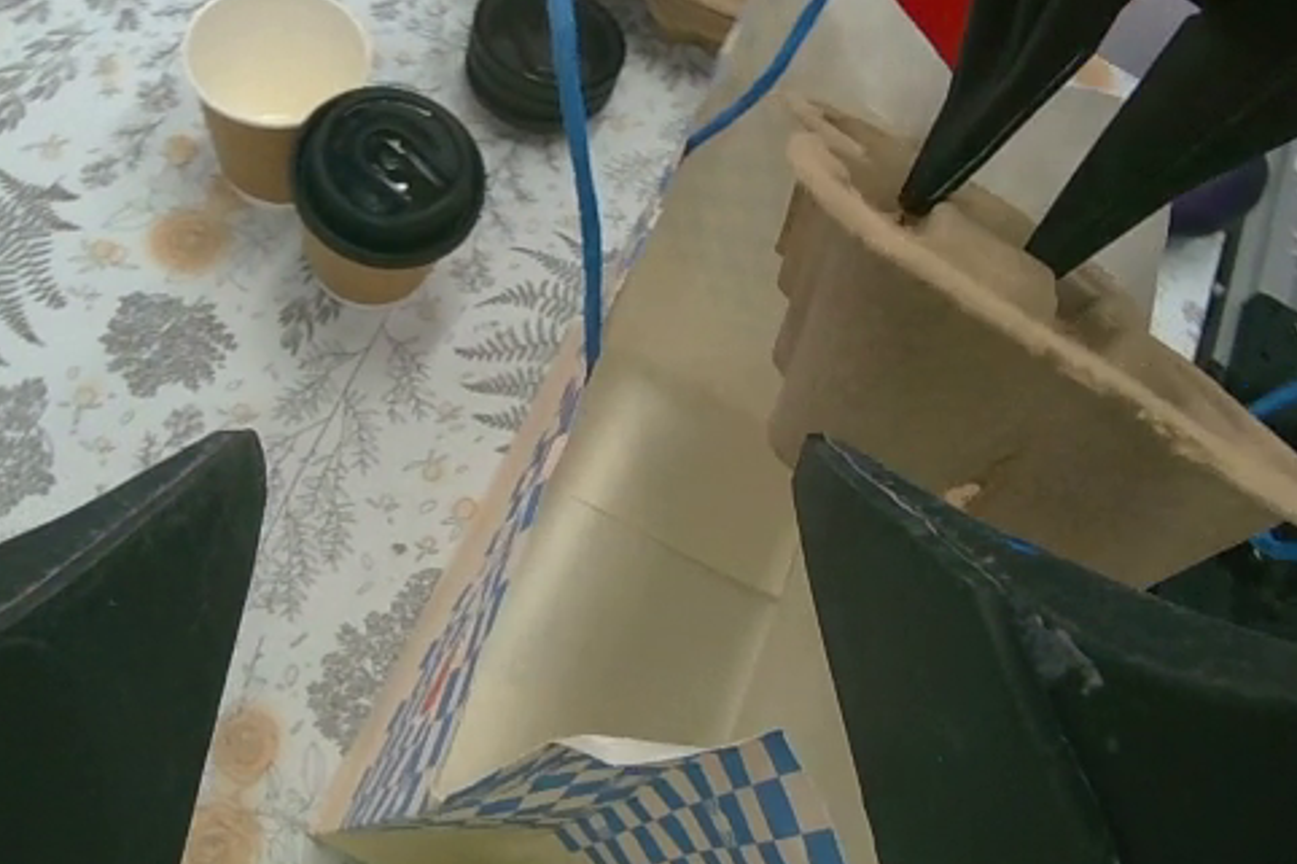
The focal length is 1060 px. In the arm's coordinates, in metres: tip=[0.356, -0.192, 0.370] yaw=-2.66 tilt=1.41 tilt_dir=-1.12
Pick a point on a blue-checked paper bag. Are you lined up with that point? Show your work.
Blue-checked paper bag: pixel (622, 598)
Going straight down, the gripper lands at: (379, 781)
Offset right in the picture ≈ 0.108 m
Offset up in the picture ≈ 0.084 m
Picture right, in the arm's axes = (cos(yaw), sin(yaw)) = (cos(-2.66), sin(-2.66)) = (-0.886, -0.463)
Picture up, in the arm's axes = (-sin(yaw), cos(yaw)) = (0.463, -0.886)
Move = offset right × picture right + offset up × picture up = 0.108 × (-0.886, -0.463) + 0.084 × (0.463, -0.886) = (-0.057, -0.124) m
Goal = tip + move = (0.356, -0.192) + (-0.057, -0.124) = (0.299, -0.316) m
Distance to move = √((-0.057)² + (-0.124)²) = 0.136 m
Lined up (within 0.02 m)? 0.136 ≥ 0.02, so no
